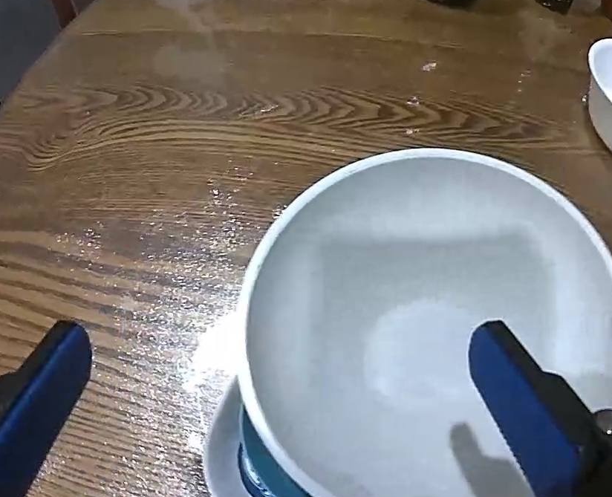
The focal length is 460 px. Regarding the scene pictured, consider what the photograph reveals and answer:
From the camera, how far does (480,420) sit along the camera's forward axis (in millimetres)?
177

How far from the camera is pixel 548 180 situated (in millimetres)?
259

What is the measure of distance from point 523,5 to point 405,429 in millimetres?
399

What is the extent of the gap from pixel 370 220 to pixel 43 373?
137 mm

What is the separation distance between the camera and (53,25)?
3.062 ft

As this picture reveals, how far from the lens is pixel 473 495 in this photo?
0.139 metres

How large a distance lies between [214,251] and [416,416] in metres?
0.131

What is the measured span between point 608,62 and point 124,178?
35.6 centimetres

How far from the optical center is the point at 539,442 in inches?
3.00

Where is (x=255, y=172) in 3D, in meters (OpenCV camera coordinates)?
(-0.029, -0.044, 0.263)

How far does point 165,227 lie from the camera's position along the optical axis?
245mm

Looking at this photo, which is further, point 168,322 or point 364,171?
point 168,322

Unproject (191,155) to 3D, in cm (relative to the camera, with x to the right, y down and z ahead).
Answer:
(-7.1, -5.7, 27.0)

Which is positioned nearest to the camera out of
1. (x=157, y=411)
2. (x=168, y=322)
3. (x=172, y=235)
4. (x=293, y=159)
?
(x=157, y=411)

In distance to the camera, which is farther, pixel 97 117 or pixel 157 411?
pixel 97 117

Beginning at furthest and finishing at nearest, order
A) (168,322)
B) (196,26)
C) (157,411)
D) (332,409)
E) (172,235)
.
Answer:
(196,26)
(172,235)
(168,322)
(157,411)
(332,409)

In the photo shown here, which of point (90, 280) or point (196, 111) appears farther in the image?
point (196, 111)

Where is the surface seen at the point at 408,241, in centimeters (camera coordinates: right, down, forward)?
(4.5, -0.2, 19.6)

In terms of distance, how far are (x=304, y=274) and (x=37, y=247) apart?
17.0cm

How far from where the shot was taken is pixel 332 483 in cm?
13.6

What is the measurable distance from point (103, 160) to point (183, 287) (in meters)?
0.110

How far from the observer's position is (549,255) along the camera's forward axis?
6.69 inches

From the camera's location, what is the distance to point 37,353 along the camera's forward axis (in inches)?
3.45
